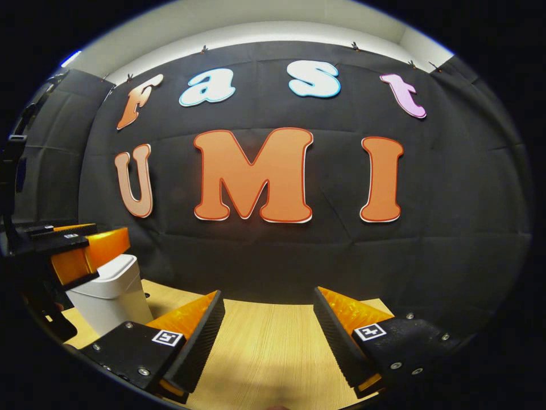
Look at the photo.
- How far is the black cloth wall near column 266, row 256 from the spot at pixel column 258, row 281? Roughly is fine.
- ~12 cm
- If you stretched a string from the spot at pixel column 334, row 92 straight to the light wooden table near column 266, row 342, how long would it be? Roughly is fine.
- ~90 cm
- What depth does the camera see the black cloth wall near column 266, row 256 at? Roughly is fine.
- ~54 cm
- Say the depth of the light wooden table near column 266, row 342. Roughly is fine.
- ~37 cm
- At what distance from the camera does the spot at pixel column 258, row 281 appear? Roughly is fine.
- ~57 cm
